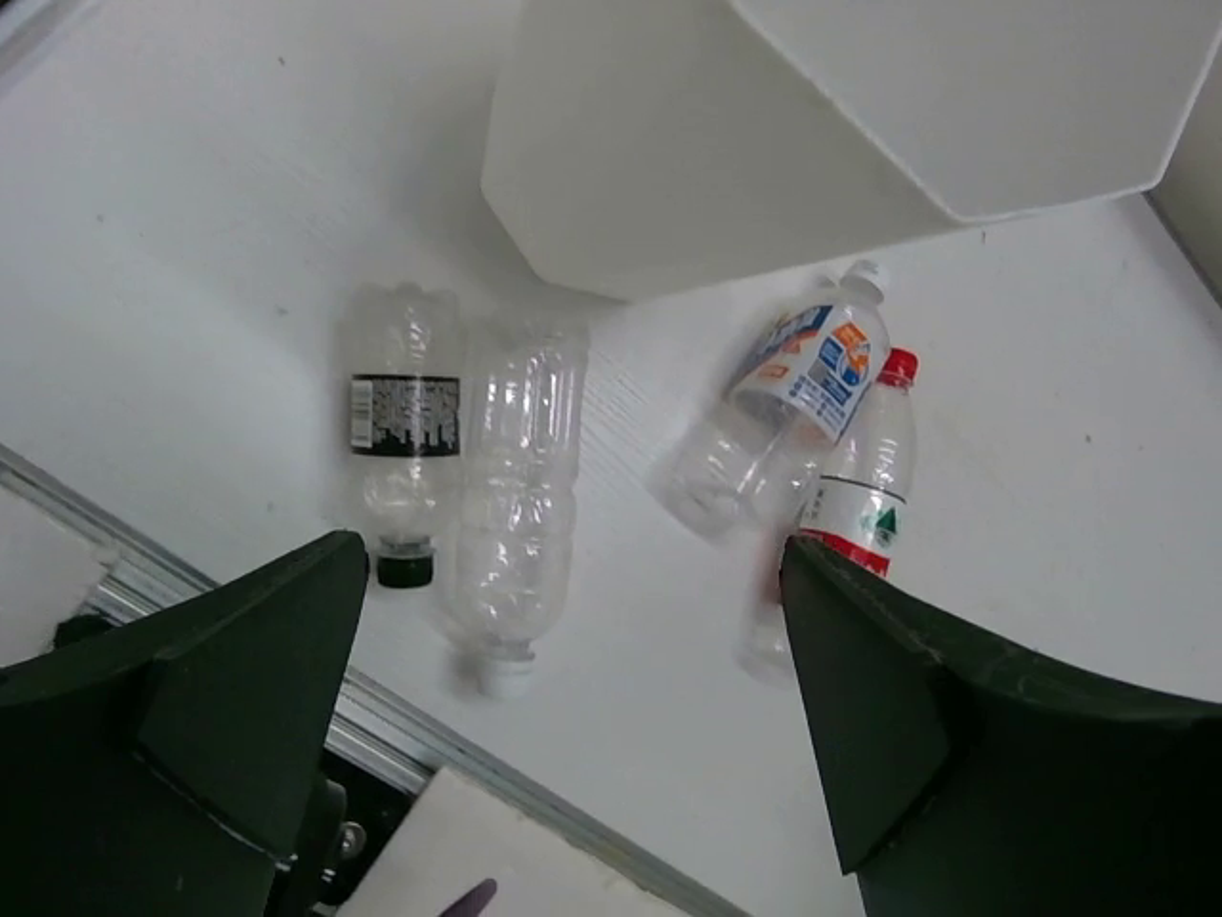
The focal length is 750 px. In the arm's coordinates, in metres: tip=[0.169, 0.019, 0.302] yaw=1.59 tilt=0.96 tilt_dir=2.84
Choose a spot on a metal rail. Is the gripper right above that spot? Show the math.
Metal rail: at (382, 717)
Where the gripper would land: (384, 501)
Error right in the image ≈ 0.007 m
Error up in the image ≈ -0.125 m
Image right, in the arm's axes = (cos(yaw), sin(yaw)) = (cos(1.59), sin(1.59)) = (-0.019, 1.000)
Image up, in the arm's axes = (-sin(yaw), cos(yaw)) = (-1.000, -0.019)
Move = error right · image right + error up · image up = 0.007 · (-0.019, 1.000) + (-0.125) · (-1.000, -0.019) = (0.125, 0.009) m
Target = tip + move = (0.169, 0.019) + (0.125, 0.009) = (0.294, 0.028) m
Distance to move = √(0.125² + 0.009²) = 0.125 m
Lined up (within 0.02 m)? 0.125 ≥ 0.02, so no
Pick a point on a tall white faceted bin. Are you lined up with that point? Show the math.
Tall white faceted bin: at (669, 153)
Where the gripper would land: (384, 501)
Error right in the image ≈ 0.063 m
Error up in the image ≈ 0.118 m
Image right, in the arm's axes = (cos(yaw), sin(yaw)) = (cos(1.59), sin(1.59)) = (-0.019, 1.000)
Image up, in the arm's axes = (-sin(yaw), cos(yaw)) = (-1.000, -0.019)
Move = error right · image right + error up · image up = 0.063 · (-0.019, 1.000) + 0.118 · (-1.000, -0.019) = (-0.119, 0.061) m
Target = tip + move = (0.169, 0.019) + (-0.119, 0.061) = (0.050, 0.080) m
Distance to move = √((-0.119)² + 0.061²) = 0.134 m
Lined up (within 0.02 m)? 0.134 ≥ 0.02, so no
